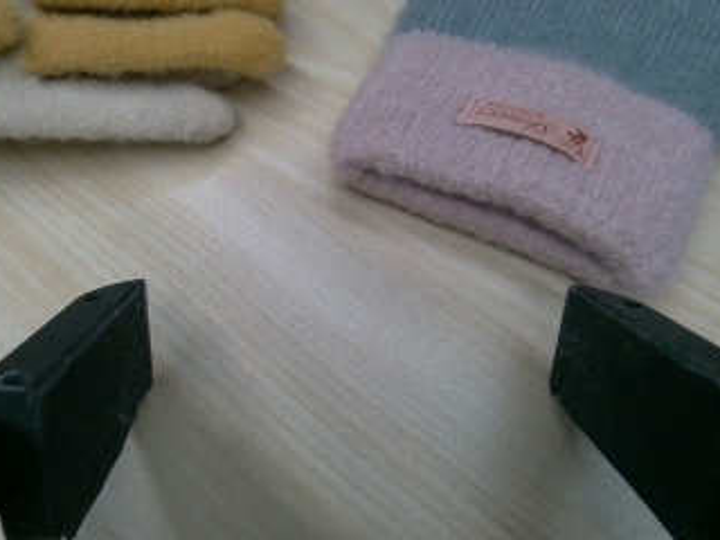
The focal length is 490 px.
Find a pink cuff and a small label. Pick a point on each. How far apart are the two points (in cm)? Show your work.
Pink cuff: at (597, 219), depth ≈ 9.9 cm
Small label: at (516, 120), depth ≈ 11.1 cm
Gap across the image ≈ 2.6 cm
Depth gap = 11.1 - 9.9 = 1.2 cm
Distance = sqrt(gap across the image^2 + depth gap^2) = sqrt(2.6^2 + 1.2^2) = 2.9 cm
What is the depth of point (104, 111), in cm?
12.2
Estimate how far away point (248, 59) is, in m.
0.126
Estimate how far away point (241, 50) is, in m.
0.125
